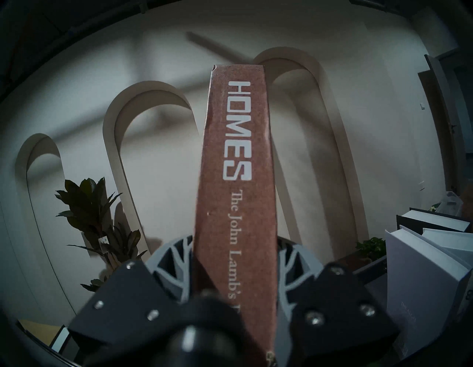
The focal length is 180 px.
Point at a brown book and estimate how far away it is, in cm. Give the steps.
Location: (235, 247)
Opposite edges: (196, 215), (275, 215)
Apparent size = 275 − 196 = 79 px
True size ≈ 4.6 cm
Depth = focal length × true size / apparent size = 180 × 4.6 / 79 = 10.5 cm
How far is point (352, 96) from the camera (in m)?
1.54
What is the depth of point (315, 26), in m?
1.50
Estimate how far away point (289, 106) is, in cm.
170.6
